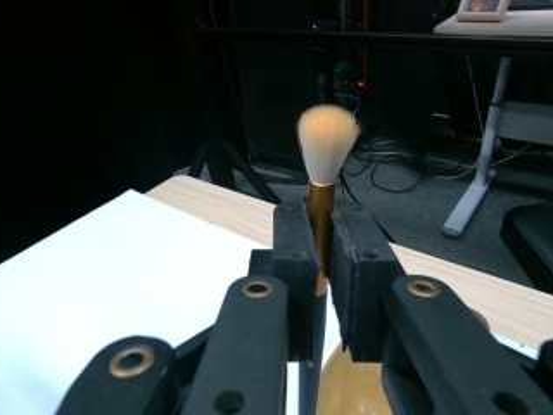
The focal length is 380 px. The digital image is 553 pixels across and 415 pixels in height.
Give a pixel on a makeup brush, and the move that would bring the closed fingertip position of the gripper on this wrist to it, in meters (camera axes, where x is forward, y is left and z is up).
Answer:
(327, 151), offset (-0.020, -0.001, 0.022)

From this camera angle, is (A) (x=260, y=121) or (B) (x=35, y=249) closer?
(B) (x=35, y=249)

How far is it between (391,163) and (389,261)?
1.86 m

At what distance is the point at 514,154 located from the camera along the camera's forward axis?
5.091 ft

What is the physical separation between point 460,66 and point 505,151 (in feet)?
1.38

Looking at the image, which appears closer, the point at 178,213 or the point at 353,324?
the point at 353,324

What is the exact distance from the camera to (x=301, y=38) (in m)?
1.09

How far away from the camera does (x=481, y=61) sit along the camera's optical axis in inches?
60.47

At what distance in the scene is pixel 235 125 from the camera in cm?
162.1

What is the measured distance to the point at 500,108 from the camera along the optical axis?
1361 millimetres

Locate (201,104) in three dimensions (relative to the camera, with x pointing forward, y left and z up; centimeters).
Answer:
(148.5, 29.6, 40.6)

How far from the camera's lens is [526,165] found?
5.521ft

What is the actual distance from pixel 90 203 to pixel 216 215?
0.95 meters

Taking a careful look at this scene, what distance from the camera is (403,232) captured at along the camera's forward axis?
1.42 metres

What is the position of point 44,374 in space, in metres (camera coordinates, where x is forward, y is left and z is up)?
(0.372, 0.230, -0.165)

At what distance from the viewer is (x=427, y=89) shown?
1.70m

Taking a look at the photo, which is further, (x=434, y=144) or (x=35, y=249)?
(x=434, y=144)

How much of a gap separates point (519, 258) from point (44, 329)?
2.732 ft
